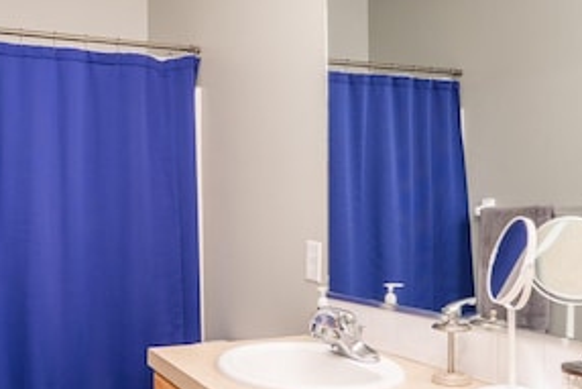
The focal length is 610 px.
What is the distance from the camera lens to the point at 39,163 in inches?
90.3

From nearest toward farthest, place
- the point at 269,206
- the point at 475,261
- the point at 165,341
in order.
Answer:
the point at 475,261, the point at 269,206, the point at 165,341

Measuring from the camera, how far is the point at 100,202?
2.42 m

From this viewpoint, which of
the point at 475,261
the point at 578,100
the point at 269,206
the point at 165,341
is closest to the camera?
the point at 578,100

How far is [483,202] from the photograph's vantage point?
4.76 ft

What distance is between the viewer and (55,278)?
229cm

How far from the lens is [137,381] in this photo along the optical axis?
2.44 m

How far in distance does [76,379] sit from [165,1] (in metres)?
1.78

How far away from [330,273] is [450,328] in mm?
482

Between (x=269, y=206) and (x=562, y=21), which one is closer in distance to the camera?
(x=562, y=21)

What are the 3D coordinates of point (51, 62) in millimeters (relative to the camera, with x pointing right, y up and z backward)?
(-962, 532, -2348)

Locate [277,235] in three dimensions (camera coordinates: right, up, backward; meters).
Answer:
(-0.06, -0.14, -2.05)

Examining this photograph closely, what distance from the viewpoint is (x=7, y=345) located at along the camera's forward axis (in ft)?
7.19

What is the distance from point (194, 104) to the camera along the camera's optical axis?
8.50 ft

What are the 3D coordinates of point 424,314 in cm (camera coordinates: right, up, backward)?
(30, -29, -154)

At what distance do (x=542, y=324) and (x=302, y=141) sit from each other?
882mm

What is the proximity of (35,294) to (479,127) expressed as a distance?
169 cm

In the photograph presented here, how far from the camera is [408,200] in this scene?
1.65 m

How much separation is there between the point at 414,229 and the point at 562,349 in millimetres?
470

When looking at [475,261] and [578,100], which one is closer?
[578,100]

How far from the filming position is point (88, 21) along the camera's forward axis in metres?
2.96

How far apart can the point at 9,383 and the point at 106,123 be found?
111 centimetres

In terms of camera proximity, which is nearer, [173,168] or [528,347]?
[528,347]
